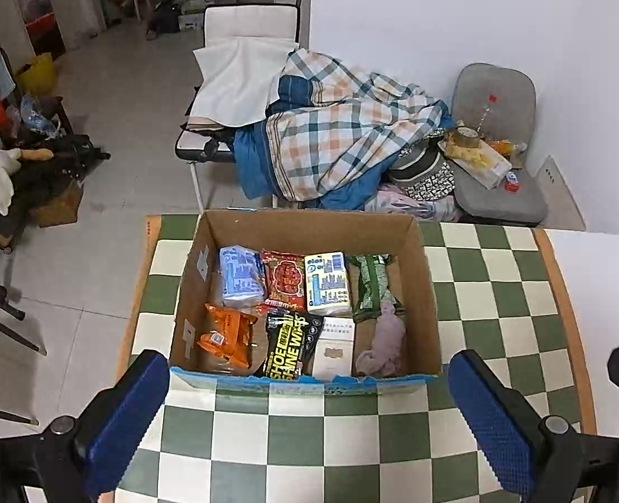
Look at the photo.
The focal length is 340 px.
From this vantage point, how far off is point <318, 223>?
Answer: 51.6cm
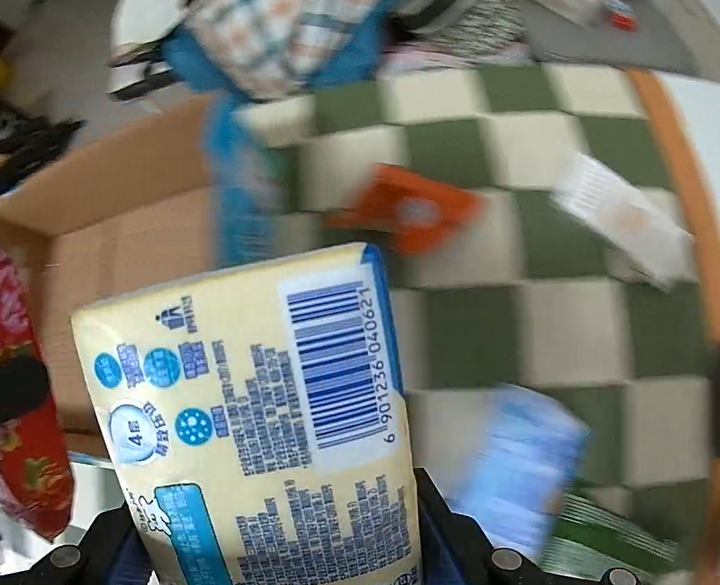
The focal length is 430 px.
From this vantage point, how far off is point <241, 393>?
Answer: 7.6cm
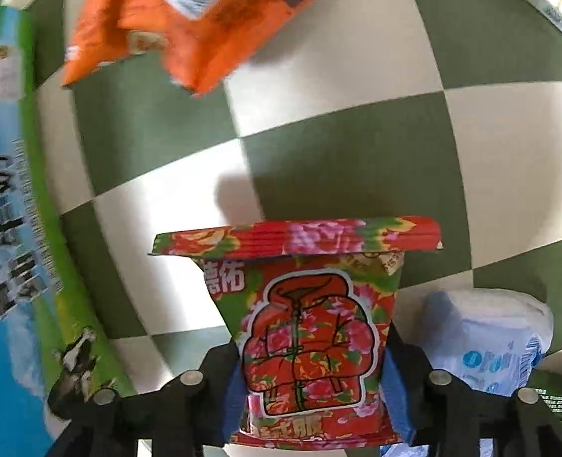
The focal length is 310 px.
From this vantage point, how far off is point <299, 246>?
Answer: 7.3cm
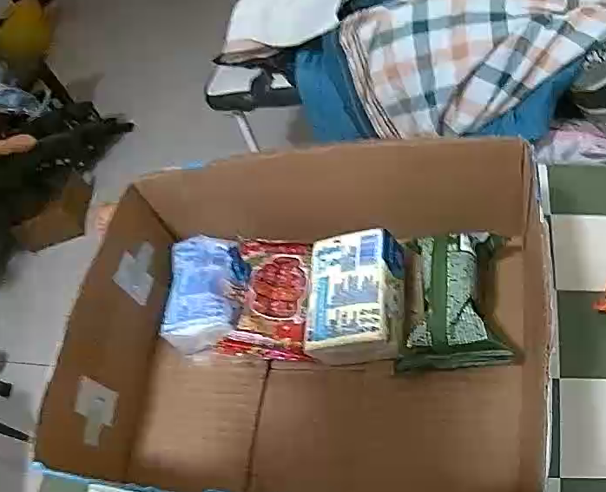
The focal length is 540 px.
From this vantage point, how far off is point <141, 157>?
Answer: 185.3cm
